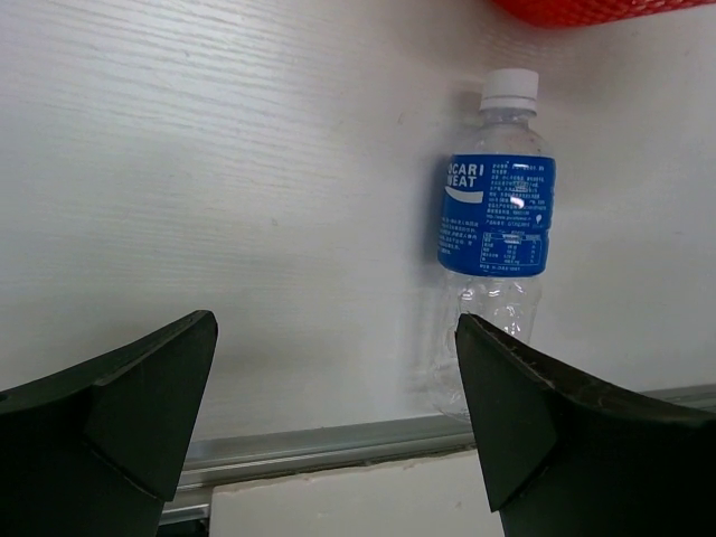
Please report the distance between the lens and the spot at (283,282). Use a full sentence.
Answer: From the lens, the spot at (283,282) is about 25.5 cm away.
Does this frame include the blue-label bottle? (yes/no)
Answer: Yes
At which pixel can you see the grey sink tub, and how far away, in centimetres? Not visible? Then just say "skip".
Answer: skip
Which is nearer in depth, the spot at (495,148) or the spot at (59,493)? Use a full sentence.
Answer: The spot at (495,148) and the spot at (59,493) differ in depth, and the closer of them is the spot at (59,493).
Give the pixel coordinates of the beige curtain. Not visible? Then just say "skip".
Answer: skip
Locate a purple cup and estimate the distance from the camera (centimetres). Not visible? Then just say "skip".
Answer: skip
